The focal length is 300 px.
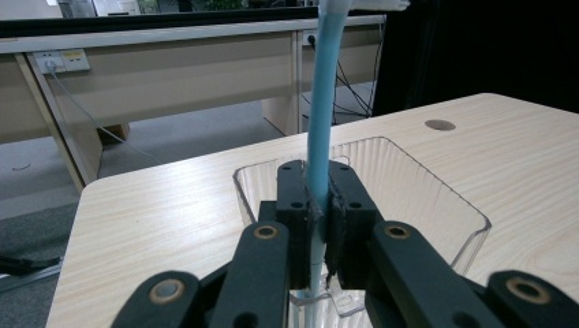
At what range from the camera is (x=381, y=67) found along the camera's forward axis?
153.4 centimetres

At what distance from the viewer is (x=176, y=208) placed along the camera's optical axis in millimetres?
333

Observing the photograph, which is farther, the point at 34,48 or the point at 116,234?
the point at 34,48

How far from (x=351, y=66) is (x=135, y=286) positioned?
5.995 feet

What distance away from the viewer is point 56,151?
1.940 m

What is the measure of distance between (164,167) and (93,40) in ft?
3.775

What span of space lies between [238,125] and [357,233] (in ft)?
7.399

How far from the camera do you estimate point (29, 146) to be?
2.001m

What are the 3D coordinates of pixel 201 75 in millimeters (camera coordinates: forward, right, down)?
(1496, -446, -447)

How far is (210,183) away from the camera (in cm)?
37.6

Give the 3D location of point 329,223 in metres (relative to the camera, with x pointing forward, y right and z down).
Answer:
(0.088, 0.012, 0.018)

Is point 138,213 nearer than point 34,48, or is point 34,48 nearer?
point 138,213

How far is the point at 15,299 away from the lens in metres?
0.961

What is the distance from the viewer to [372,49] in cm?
185.4

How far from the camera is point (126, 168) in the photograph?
1.730m

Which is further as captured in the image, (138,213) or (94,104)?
(94,104)

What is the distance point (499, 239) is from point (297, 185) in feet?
0.901
